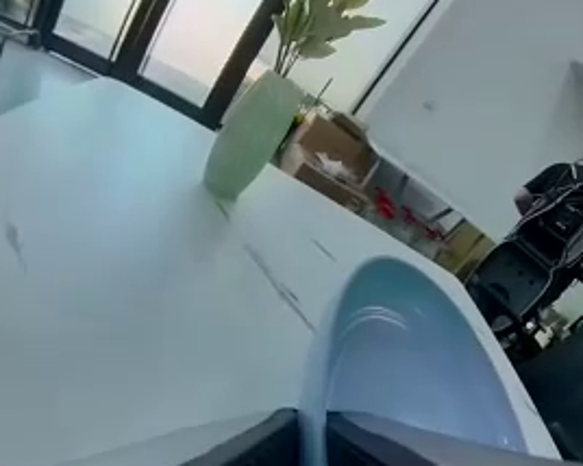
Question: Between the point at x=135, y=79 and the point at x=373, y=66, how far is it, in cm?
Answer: 181.9 cm

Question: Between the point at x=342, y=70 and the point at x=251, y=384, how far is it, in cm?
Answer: 260.8 cm

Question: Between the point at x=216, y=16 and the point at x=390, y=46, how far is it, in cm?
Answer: 130.9 cm

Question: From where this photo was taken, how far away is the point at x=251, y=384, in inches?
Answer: 7.1 in

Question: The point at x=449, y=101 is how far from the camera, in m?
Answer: 2.235 m

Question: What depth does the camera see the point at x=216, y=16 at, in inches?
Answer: 84.0 in

